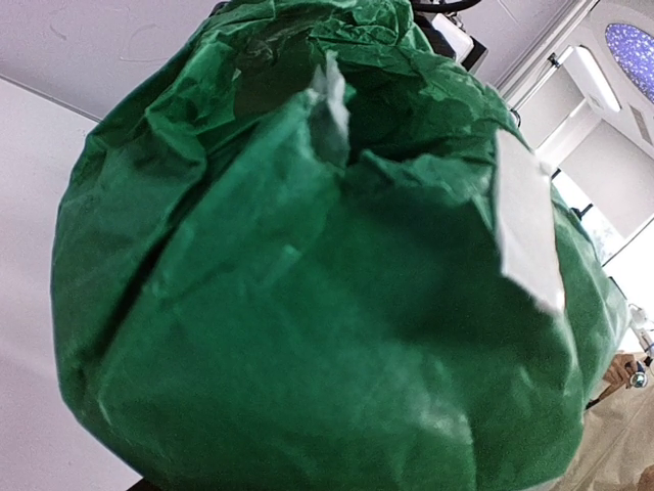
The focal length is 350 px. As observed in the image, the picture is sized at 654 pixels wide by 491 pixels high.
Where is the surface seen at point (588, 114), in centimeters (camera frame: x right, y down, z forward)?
(367.1, -169.6, 352.1)

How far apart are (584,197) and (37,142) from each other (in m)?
5.097

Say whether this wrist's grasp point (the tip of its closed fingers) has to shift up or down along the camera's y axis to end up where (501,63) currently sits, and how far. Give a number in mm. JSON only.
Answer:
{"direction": "up", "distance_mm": 371}

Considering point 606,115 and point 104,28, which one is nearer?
point 104,28

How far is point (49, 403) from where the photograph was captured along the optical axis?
22.8 cm

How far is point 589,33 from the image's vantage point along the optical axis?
89.08 inches

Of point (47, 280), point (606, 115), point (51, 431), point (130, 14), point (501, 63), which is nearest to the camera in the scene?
point (51, 431)

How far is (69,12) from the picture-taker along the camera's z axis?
39.7cm

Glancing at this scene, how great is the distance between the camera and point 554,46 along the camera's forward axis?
46.3 centimetres

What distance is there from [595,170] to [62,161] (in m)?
5.181

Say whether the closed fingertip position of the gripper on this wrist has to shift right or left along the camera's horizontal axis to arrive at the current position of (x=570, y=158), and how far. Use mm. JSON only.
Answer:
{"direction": "right", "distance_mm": 3501}

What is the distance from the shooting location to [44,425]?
212 millimetres

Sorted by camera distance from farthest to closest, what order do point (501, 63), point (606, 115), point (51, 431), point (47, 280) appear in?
point (606, 115) > point (501, 63) > point (47, 280) > point (51, 431)

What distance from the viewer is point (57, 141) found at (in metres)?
0.422

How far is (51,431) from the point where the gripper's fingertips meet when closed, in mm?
289

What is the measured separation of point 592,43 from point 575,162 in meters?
1.835

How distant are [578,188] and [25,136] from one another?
5.160 metres

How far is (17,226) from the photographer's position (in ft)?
1.012

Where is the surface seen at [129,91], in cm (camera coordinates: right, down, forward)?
(-32.7, -25.6, 50.8)

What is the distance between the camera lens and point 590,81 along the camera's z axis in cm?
311.9

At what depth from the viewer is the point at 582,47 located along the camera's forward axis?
255.8 cm

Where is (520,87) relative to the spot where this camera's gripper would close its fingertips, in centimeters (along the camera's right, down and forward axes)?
(37.8, -33.4, 43.6)

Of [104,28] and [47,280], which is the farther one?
[104,28]

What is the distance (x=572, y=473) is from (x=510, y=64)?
93.0 centimetres

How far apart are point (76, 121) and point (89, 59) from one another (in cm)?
11.1

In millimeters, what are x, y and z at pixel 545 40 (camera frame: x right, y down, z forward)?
(414, -361, 467)

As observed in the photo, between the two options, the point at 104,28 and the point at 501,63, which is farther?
the point at 501,63
